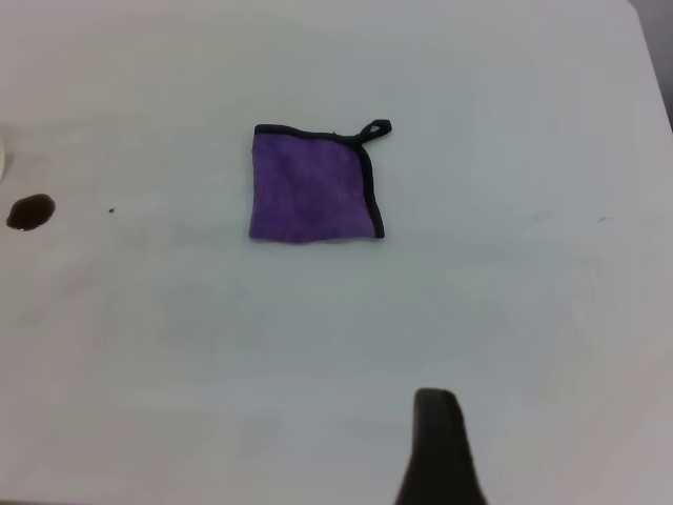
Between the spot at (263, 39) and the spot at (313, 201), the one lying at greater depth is the spot at (263, 39).
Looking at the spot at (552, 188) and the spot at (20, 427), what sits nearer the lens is the spot at (20, 427).
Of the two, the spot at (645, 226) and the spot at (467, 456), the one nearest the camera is the spot at (467, 456).
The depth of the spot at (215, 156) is 23.5 inches.
